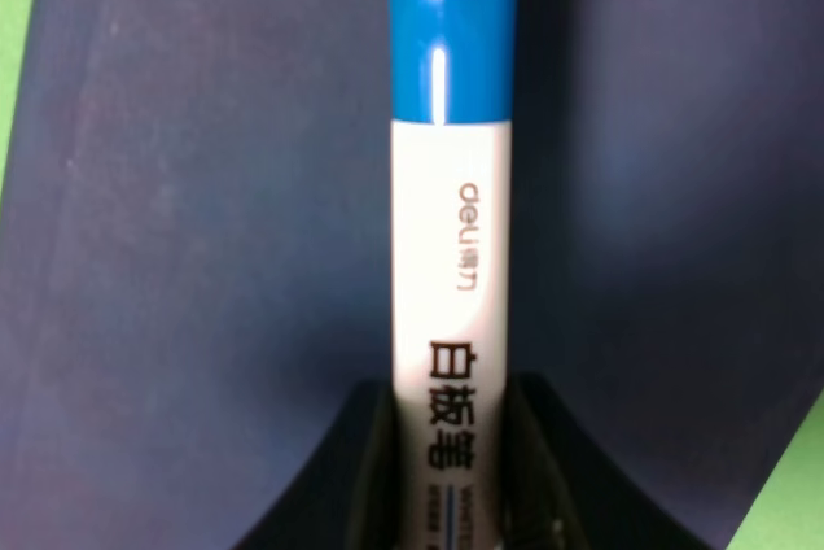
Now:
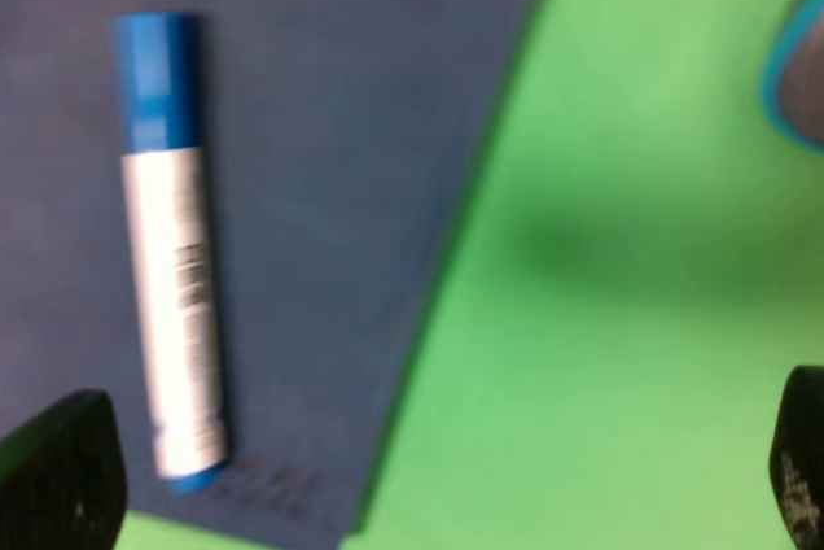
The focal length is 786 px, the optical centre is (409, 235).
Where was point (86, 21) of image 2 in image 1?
out of view
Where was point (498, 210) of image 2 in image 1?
out of view
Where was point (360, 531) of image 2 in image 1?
out of view
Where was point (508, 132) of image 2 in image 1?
out of view
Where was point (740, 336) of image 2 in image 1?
out of view
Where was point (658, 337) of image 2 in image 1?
out of view
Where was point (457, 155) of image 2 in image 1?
out of view
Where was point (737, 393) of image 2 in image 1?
out of view
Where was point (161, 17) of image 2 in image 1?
out of view
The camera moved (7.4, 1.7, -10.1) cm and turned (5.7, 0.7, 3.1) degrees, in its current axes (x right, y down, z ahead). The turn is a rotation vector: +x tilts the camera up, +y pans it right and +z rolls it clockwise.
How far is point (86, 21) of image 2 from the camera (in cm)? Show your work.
Same point in image 1: out of view, so can't triangulate
Depth by eye ~ 23.9 cm
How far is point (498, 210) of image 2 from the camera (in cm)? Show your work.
Same point in image 1: out of view, so can't triangulate
Depth by eye ~ 26.1 cm
